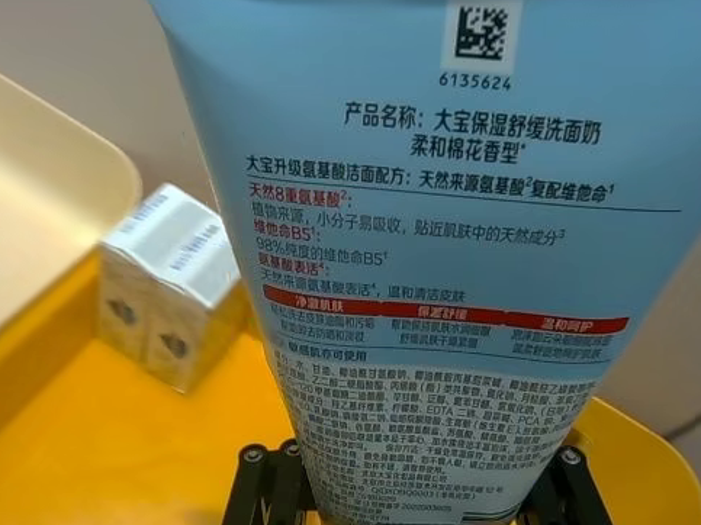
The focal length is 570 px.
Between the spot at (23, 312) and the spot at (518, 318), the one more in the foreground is the spot at (518, 318).
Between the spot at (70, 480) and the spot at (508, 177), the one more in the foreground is the spot at (508, 177).
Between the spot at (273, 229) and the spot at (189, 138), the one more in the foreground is the spot at (273, 229).
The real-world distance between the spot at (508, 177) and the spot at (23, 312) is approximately 29.8 centimetres.
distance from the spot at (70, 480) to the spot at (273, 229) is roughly 31.3 centimetres
